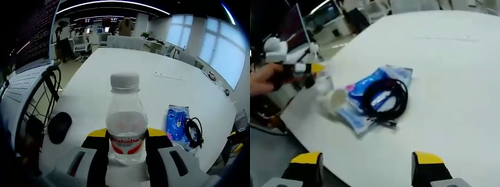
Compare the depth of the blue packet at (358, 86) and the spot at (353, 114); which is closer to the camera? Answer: the spot at (353, 114)
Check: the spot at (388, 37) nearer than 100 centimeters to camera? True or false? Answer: true
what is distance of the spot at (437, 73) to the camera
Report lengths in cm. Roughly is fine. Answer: 31 centimeters
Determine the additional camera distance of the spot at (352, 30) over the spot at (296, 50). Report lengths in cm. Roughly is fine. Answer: 298 centimeters
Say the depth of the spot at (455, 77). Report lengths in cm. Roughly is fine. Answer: 27 centimeters
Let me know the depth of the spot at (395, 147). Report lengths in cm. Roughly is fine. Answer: 21 centimeters
